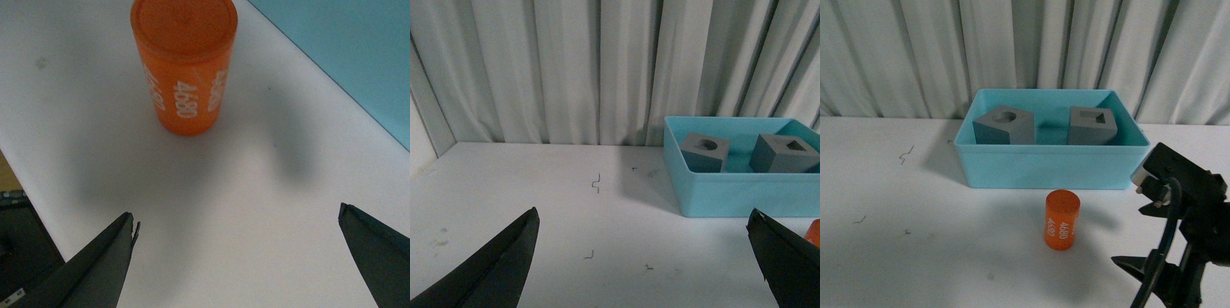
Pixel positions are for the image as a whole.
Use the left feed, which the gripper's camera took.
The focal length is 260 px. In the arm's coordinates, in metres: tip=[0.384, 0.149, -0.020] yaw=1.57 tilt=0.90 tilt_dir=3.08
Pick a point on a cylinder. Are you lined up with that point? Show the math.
Cylinder: at (184, 64)
Going straight down, the gripper lands at: (209, 230)
Error right in the image ≈ -0.019 m
Error up in the image ≈ 0.059 m
Image right, in the arm's axes = (cos(yaw), sin(yaw)) = (cos(1.57), sin(1.57)) = (0.001, 1.000)
Image up, in the arm's axes = (-sin(yaw), cos(yaw)) = (-1.000, 0.001)
Move = error right * image right + error up * image up = -0.019 * (0.001, 1.000) + 0.059 * (-1.000, 0.001) = (-0.059, -0.019) m
Target = tip + move = (0.384, 0.149) + (-0.059, -0.019) = (0.325, 0.130) m
Distance to move = sqrt((-0.059)^2 + (-0.019)^2) = 0.062 m
Lined up (within 0.02 m)? 0.062 >= 0.02, so no
